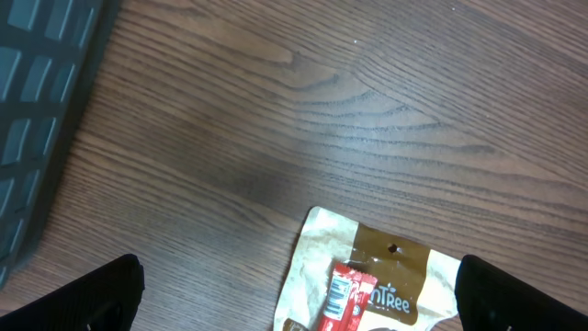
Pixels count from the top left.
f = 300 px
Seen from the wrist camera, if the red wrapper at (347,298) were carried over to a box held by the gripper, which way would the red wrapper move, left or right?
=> left
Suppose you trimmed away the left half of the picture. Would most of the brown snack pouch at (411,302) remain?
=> yes
